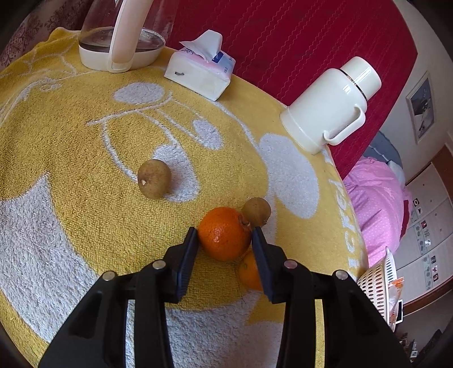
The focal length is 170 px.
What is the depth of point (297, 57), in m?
0.526
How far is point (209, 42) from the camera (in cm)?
22.2
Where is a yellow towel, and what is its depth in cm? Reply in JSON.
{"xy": [79, 130], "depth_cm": 10.4}
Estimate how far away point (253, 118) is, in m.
0.272
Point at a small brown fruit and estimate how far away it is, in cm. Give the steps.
Pixel: (155, 174)
Edges: (154, 159), (154, 199)
Apparent size = 199 - 159 = 40 px
Actual size ≈ 2.8 cm
Distance = focal length × actual size / apparent size = 170 × 2.8 / 40 = 11.9 cm
